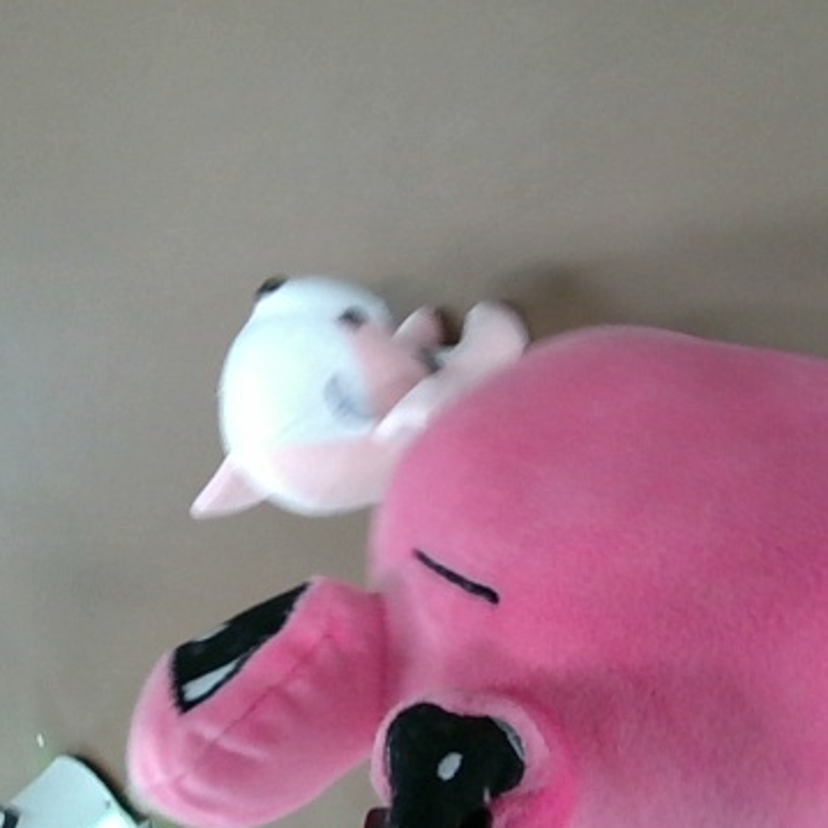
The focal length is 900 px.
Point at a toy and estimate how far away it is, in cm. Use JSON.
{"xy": [330, 388], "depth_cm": 39.4}
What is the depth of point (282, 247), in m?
0.581
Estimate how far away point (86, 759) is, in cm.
105.2
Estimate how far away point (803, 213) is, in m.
0.405
